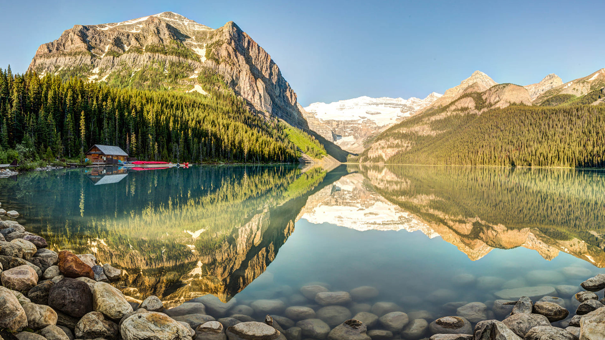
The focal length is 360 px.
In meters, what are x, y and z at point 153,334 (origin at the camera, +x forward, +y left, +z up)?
(6.67, 2.74, -3.05)

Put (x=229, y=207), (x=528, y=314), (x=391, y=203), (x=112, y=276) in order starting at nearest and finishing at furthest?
(x=528, y=314) < (x=112, y=276) < (x=229, y=207) < (x=391, y=203)

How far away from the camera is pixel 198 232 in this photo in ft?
53.0

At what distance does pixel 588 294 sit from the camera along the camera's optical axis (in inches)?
367

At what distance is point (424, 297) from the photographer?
31.8ft

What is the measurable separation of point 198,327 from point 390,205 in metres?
21.6

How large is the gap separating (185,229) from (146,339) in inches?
408

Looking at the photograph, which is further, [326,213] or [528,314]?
[326,213]

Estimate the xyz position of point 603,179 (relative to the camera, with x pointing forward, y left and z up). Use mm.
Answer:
(60707, -53192, -1790)

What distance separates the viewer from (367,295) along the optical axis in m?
9.79

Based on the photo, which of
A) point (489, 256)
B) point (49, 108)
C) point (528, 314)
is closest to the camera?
point (528, 314)

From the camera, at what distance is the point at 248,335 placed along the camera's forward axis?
7.49 m

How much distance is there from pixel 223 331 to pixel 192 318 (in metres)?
0.98

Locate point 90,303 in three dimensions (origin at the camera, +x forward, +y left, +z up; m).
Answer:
(7.80, 4.51, -2.87)

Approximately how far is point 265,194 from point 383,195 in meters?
12.2

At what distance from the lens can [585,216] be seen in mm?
21398

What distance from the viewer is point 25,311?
21.2 ft

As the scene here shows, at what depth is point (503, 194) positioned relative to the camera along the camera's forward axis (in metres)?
34.0

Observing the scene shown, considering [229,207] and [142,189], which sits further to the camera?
[142,189]

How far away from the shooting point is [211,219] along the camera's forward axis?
62.7ft

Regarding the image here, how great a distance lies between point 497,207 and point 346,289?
19.6m

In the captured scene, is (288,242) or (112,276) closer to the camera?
(112,276)

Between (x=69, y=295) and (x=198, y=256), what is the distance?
5265mm
